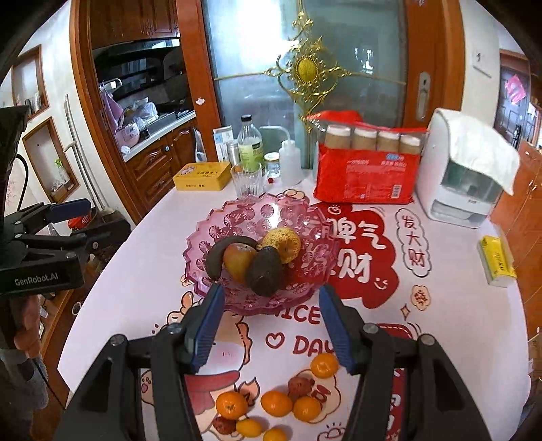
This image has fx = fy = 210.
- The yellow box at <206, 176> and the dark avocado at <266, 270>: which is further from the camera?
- the yellow box
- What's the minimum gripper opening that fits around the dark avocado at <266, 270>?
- 5.6 cm
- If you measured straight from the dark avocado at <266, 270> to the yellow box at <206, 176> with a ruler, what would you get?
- 40.4 cm
